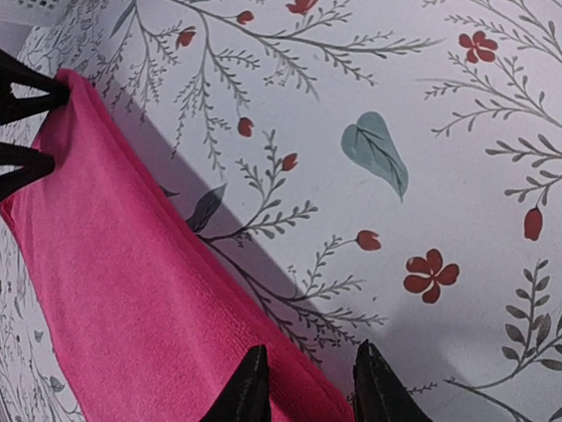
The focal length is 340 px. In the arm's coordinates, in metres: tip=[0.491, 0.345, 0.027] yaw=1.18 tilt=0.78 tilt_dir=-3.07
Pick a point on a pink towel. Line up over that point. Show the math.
Pink towel: pixel (153, 325)
Going straight down, the gripper lands at: (330, 346)
Error right in the image ≈ -0.074 m
Error up in the image ≈ 0.002 m
Image right, in the arm's axes = (cos(yaw), sin(yaw)) = (cos(1.18), sin(1.18)) = (0.381, 0.925)
Image up, in the arm's axes = (-sin(yaw), cos(yaw)) = (-0.925, 0.381)
Move = error right × image right + error up × image up = -0.074 × (0.381, 0.925) + 0.002 × (-0.925, 0.381) = (-0.030, -0.068) m
Target = tip + move = (0.491, 0.345) + (-0.030, -0.068) = (0.461, 0.277) m
Distance to move = √((-0.030)² + (-0.068)²) = 0.074 m
Lined up already (within 0.02 m)? 0.074 ≥ 0.02, so no
